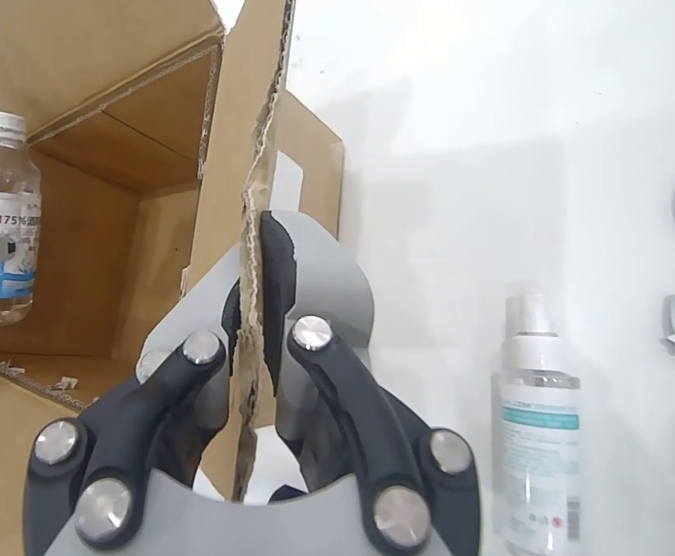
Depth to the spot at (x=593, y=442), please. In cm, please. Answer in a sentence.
The spot at (x=593, y=442) lies at roughly 24.4 cm from the camera.

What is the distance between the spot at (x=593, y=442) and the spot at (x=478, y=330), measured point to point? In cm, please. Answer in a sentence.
The spot at (x=593, y=442) and the spot at (x=478, y=330) are 8.4 cm apart.

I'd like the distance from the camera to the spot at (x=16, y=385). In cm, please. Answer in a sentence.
The distance between the lens and the spot at (x=16, y=385) is 25.9 cm.

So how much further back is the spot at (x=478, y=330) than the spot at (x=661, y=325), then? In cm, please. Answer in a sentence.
The spot at (x=478, y=330) is more remote from the camera than the spot at (x=661, y=325) by 4.3 cm.

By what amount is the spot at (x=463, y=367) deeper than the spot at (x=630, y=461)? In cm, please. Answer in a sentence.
How much farther the spot at (x=463, y=367) is than the spot at (x=630, y=461) from the camera: 4.7 cm.

